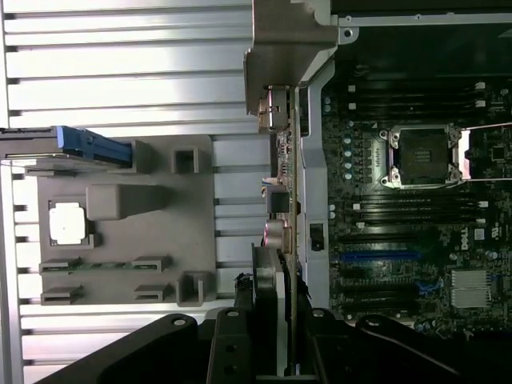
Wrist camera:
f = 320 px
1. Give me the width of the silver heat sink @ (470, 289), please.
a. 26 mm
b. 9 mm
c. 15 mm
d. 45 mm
d. 45 mm
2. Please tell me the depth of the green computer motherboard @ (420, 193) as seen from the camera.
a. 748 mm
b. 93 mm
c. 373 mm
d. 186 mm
c. 373 mm
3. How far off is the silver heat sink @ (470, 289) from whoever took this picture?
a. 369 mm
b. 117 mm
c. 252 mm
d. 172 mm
a. 369 mm
